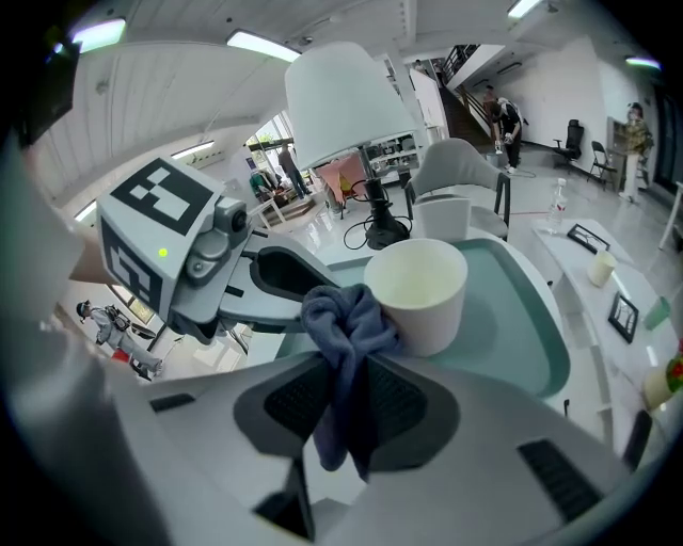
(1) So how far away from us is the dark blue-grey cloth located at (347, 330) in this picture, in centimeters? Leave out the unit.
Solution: 10.7
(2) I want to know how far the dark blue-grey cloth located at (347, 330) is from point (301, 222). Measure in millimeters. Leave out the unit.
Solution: 3380
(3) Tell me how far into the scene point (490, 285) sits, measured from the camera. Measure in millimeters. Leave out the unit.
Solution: 176
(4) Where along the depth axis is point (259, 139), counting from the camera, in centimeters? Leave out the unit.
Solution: 370.8
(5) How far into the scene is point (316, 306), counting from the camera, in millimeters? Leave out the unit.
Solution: 107
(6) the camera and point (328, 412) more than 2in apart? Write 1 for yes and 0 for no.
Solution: 1
